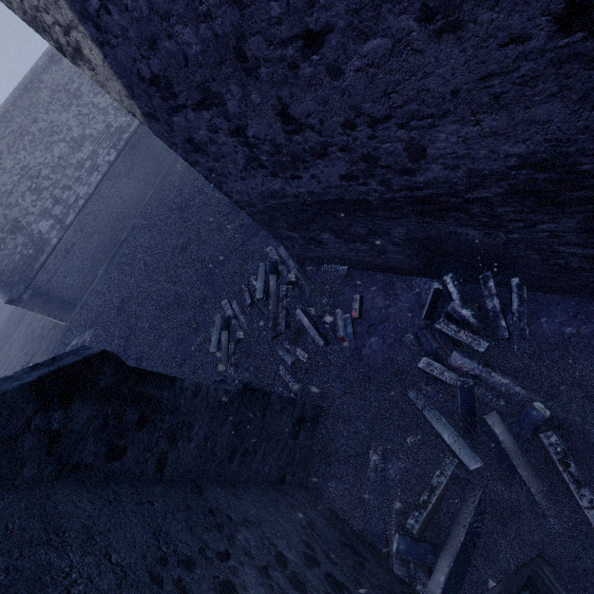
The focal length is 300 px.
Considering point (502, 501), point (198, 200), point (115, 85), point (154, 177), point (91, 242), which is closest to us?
point (502, 501)

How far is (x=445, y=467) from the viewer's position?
393 cm

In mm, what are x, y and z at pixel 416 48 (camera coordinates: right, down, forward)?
(855, -1769, 2161)

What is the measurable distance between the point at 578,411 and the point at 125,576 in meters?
4.68

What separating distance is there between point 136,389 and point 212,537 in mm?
1562

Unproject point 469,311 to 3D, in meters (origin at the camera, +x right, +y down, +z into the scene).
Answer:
(2.69, 0.22, 4.70)

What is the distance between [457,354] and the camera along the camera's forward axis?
4291 mm

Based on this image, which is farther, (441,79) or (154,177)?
(154,177)

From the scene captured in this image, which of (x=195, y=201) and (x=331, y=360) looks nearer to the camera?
(x=331, y=360)

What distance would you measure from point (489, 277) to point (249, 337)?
5.27m

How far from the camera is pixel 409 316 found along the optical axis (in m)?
5.59

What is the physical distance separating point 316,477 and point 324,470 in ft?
0.53

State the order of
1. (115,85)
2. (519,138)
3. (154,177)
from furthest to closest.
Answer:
(154,177)
(115,85)
(519,138)

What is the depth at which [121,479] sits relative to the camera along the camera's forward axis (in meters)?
2.93

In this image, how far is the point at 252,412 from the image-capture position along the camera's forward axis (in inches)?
167

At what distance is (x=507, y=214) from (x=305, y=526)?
4.36 m

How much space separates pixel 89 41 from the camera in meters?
3.77

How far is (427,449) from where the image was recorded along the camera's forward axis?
4.11 m

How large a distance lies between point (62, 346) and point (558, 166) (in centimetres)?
2226

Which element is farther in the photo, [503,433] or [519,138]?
[503,433]

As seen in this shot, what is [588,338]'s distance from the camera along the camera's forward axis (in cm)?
392

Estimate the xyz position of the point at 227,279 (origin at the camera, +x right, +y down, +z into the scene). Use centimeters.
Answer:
(-217, -53, 956)

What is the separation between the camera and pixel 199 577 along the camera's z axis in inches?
91.6
